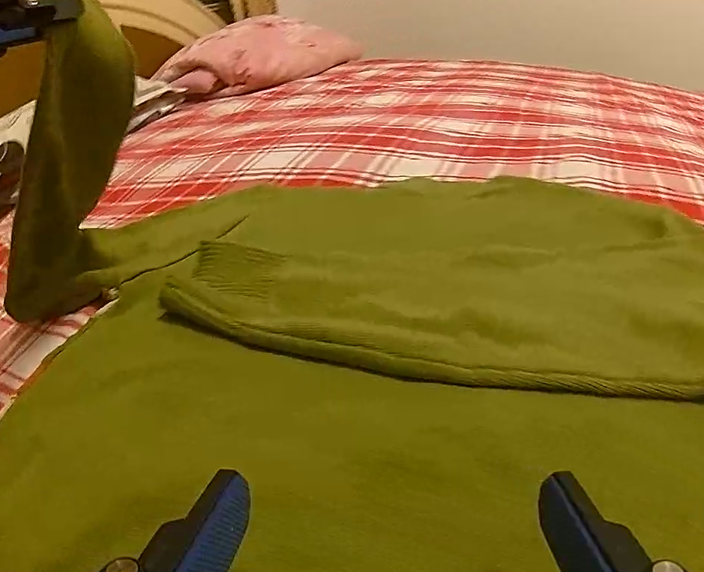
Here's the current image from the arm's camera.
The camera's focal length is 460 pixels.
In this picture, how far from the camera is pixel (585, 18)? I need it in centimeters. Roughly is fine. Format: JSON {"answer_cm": 151}
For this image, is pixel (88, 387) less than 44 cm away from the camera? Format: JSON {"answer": true}
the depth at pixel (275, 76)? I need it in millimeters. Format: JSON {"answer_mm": 1058}
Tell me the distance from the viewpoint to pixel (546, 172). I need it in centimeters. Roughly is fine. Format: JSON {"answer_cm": 40}
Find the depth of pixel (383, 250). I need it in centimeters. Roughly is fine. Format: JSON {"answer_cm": 30}
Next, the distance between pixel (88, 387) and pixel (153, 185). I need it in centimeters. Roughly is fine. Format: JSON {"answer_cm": 37}
